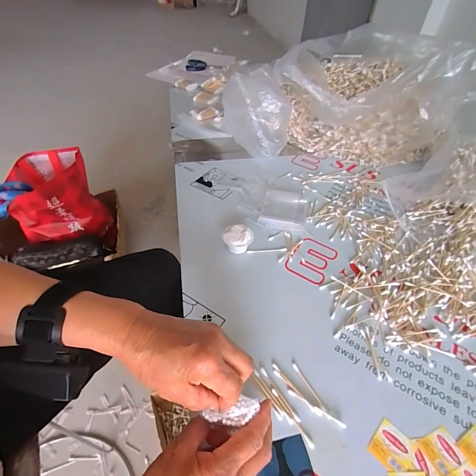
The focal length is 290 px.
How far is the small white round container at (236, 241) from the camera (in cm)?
51.4
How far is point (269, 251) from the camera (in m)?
0.520
